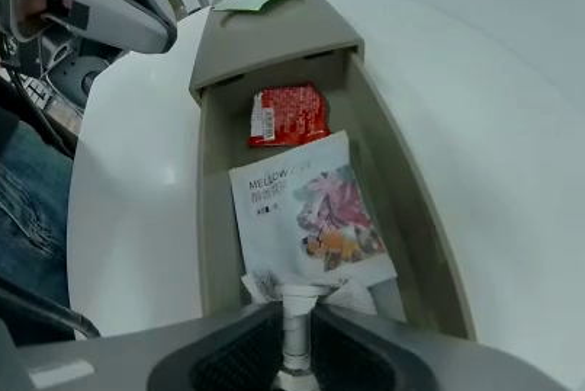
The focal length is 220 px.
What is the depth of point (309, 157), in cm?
13.6
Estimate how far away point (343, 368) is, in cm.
7.7
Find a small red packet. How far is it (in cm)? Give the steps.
Pixel: (286, 115)
Edge pixels: (251, 121), (326, 111)
Span in pixels = √((326 − 251)² + (121 − 111)²) = 76 px
Physical span ≈ 5.9 cm
Depth = focal length × physical span ÷ span in pixels = 220 × 5.9 ÷ 76 = 17.1 cm
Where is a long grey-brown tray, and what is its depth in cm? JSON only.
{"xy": [279, 48], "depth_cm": 12.5}
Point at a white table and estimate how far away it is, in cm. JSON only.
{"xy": [134, 223], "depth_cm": 17.8}
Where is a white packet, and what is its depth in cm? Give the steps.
Pixel: (314, 212)
Edge pixels: (243, 248), (366, 205)
Span in pixels = √((366 − 243)² + (248 − 205)²) = 130 px
Physical span ≈ 8.1 cm
Depth = focal length × physical span ÷ span in pixels = 220 × 8.1 ÷ 130 = 13.7 cm
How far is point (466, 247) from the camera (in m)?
0.123
